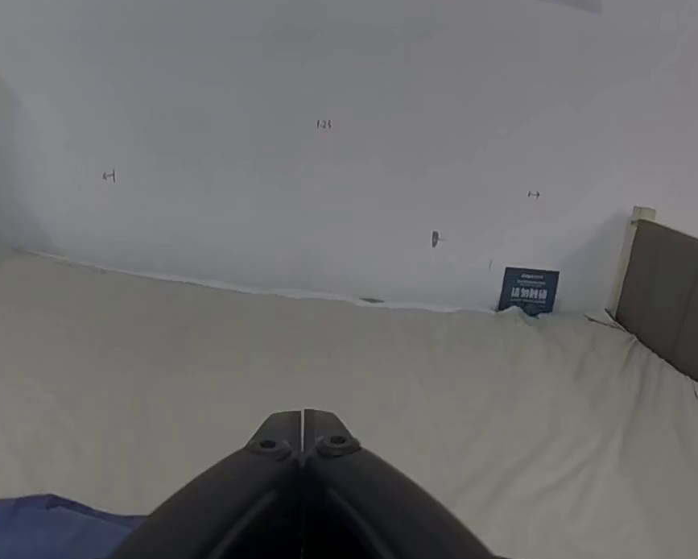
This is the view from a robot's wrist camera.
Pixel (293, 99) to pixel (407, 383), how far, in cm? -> 79.4 cm
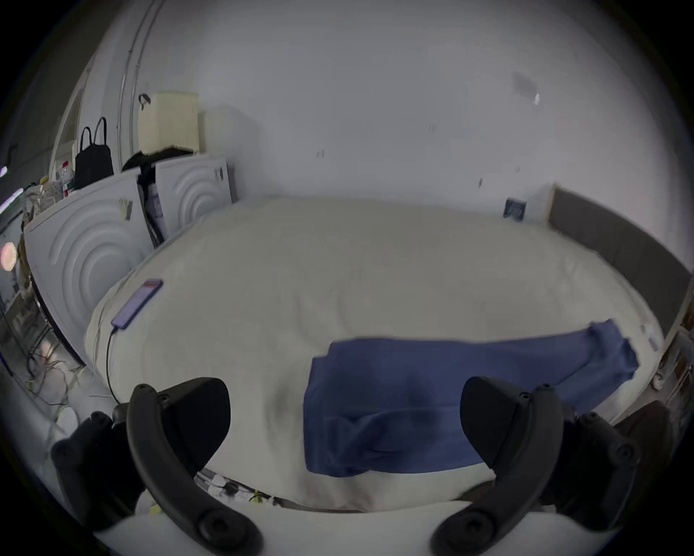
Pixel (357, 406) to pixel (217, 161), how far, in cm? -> 135.4 cm
